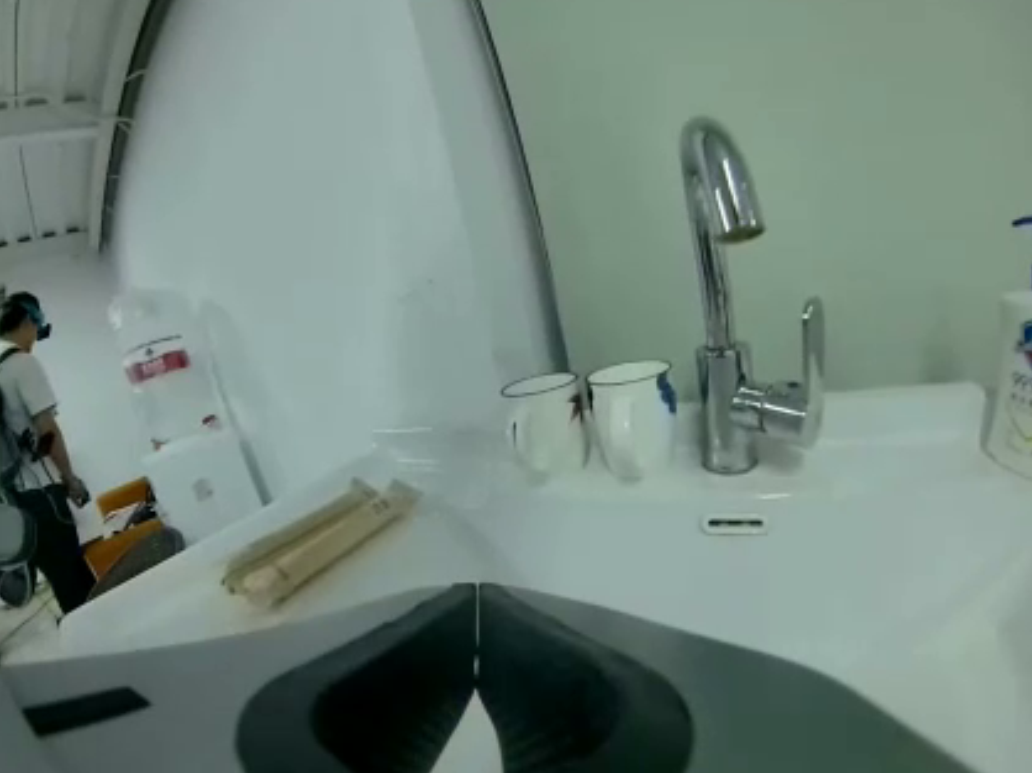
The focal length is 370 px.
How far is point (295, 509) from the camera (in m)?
0.433
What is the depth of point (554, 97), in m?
0.454
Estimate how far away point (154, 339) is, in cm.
86.7
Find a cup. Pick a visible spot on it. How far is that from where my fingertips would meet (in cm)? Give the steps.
Where the fingertips would meet: at (464, 574), depth ~ 10.7 cm
Cup: at (630, 398), depth ~ 28.8 cm
Forward = object depth - fingertip depth = 28.8 - 10.7 = 18.1 cm
Right of the fingertips ~ 12.2 cm
Down from the fingertips ~ -5.4 cm
Total distance = sqrt(forward**2 + right**2 + down**2) = sqrt(18.1**2 + 12.2**2 + (-5.4)**2) = 22.5 cm
